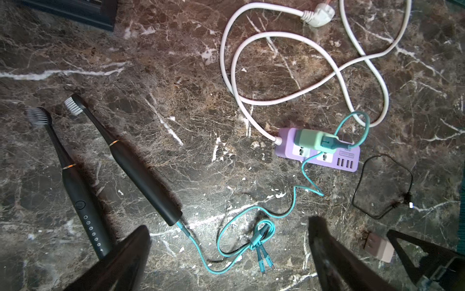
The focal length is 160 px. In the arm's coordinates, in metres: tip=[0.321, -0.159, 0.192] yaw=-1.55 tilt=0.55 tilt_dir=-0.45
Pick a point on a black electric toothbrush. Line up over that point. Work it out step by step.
Black electric toothbrush: pixel (131, 165)
Spot straight below the gripper: (199, 176)
Gap right in the image ≈ -0.095 m
Gap up in the image ≈ 0.023 m
Image right, in the arm's axes = (cos(yaw), sin(yaw)) = (cos(-1.55), sin(-1.55)) = (0.021, -1.000)
Image up, in the arm's axes = (-sin(yaw), cos(yaw)) = (1.000, 0.021)
Move = gap right × image right + gap up × image up = -0.095 × (0.021, -1.000) + 0.023 × (1.000, 0.021) = (0.021, 0.095) m
Goal = tip + move = (0.321, -0.159) + (0.021, 0.095) = (0.342, -0.064) m
Distance to move = √(0.021² + 0.095²) = 0.097 m
Lined up already (within 0.02 m)? 0.097 ≥ 0.02, so no
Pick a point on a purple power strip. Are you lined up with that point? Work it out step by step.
Purple power strip: pixel (343, 160)
Spot straight below the gripper: (199, 176)
Gap right in the image ≈ 0.256 m
Gap up in the image ≈ 0.021 m
Image right, in the arm's axes = (cos(yaw), sin(yaw)) = (cos(-1.55), sin(-1.55)) = (0.021, -1.000)
Image up, in the arm's axes = (-sin(yaw), cos(yaw)) = (1.000, 0.021)
Move = gap right × image right + gap up × image up = 0.256 × (0.021, -1.000) + 0.021 × (1.000, 0.021) = (0.026, -0.256) m
Goal = tip + move = (0.321, -0.159) + (0.026, -0.256) = (0.347, -0.415) m
Distance to move = √(0.026² + (-0.256)²) = 0.257 m
Lined up (within 0.02 m)? 0.257 ≥ 0.02, so no
